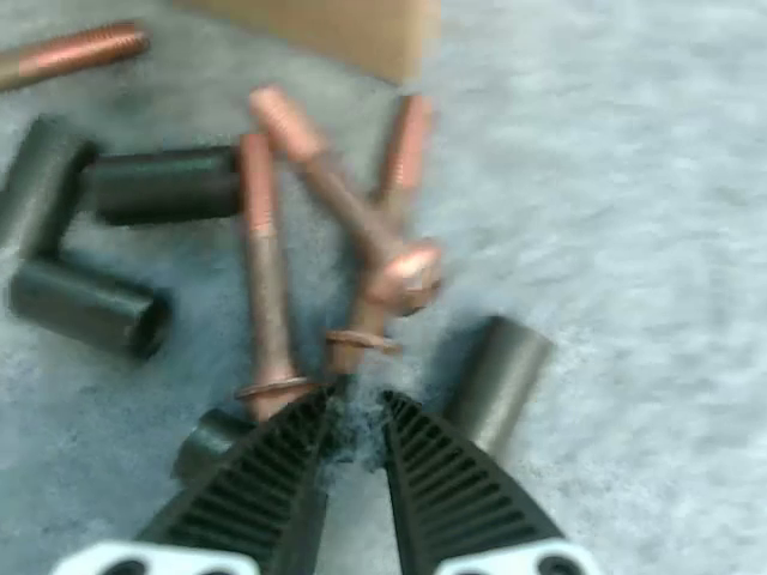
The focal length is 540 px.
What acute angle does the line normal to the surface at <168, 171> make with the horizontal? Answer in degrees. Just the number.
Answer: 85
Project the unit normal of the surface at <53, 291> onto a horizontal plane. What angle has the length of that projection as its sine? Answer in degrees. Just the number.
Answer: 11
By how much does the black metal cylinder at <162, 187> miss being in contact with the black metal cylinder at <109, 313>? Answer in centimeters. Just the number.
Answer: 1.2
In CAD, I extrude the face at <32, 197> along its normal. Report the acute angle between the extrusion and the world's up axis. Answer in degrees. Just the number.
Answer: 25
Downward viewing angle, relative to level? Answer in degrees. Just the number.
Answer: 81
